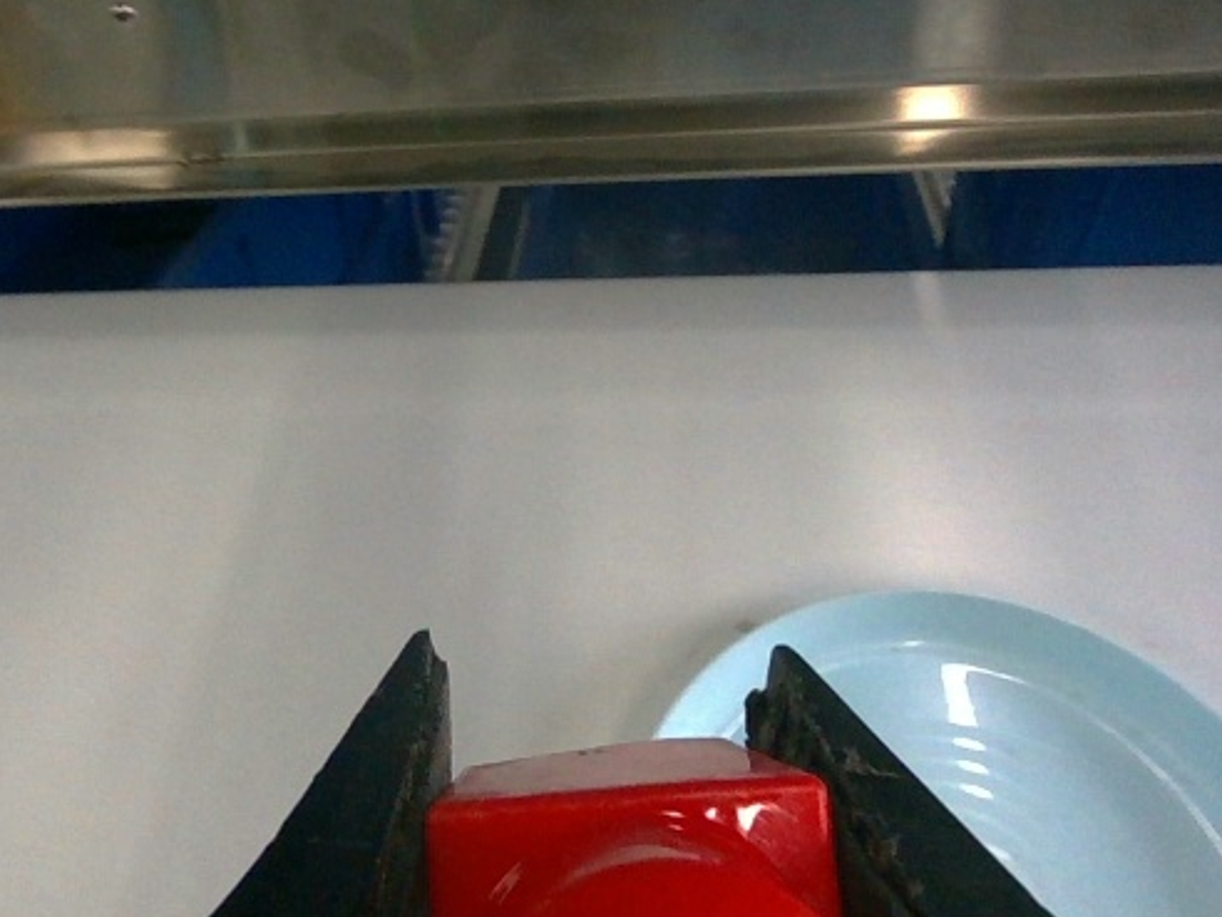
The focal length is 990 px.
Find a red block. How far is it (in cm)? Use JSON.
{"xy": [654, 883], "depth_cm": 6.4}
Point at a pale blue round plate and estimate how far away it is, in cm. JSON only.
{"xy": [1128, 808], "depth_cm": 27.6}
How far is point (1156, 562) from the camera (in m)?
0.330
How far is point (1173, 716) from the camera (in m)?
0.281
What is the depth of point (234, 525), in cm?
38.7
